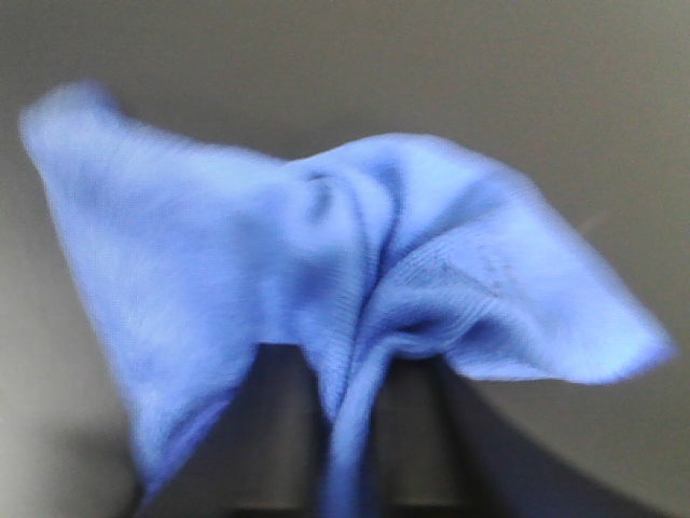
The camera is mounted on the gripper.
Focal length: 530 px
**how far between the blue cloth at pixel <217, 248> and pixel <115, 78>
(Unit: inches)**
2.5 in.

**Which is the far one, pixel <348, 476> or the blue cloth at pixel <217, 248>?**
The blue cloth at pixel <217, 248>.

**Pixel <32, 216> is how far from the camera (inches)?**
5.9 in.

